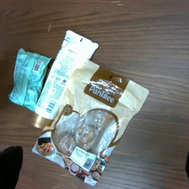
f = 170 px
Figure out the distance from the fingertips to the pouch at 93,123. 24.5 centimeters
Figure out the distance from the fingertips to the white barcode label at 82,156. 26.4 centimeters
